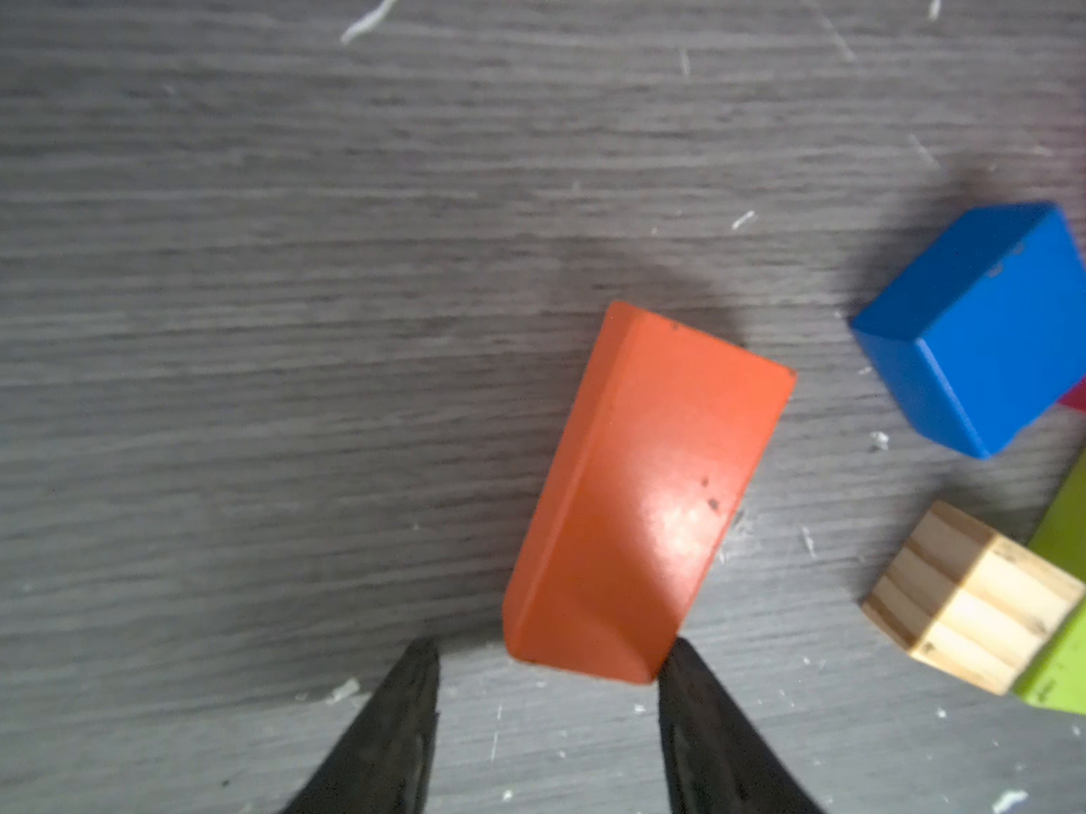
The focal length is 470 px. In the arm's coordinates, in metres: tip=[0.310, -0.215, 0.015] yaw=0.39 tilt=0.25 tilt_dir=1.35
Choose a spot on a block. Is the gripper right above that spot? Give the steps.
Block: pixel (982, 333)
Going straight down, the gripper lands at: (535, 648)
Error right in the image ≈ 0.072 m
Error up in the image ≈ 0.064 m
Image right, in the arm's axes = (cos(yaw), sin(yaw)) = (cos(0.39), sin(0.39)) = (0.925, 0.380)
Image up, in the arm's axes = (-sin(yaw), cos(yaw)) = (-0.380, 0.925)
Move = error right * image right + error up * image up = 0.072 * (0.925, 0.380) + 0.064 * (-0.380, 0.925) = (0.042, 0.087) m
Target = tip + move = (0.310, -0.215) + (0.042, 0.087) = (0.352, -0.128) m
Length of the move = sqrt(0.042^2 + 0.087^2) = 0.097 m
Lined up (within 0.02 m)? 0.097 >= 0.02, so no
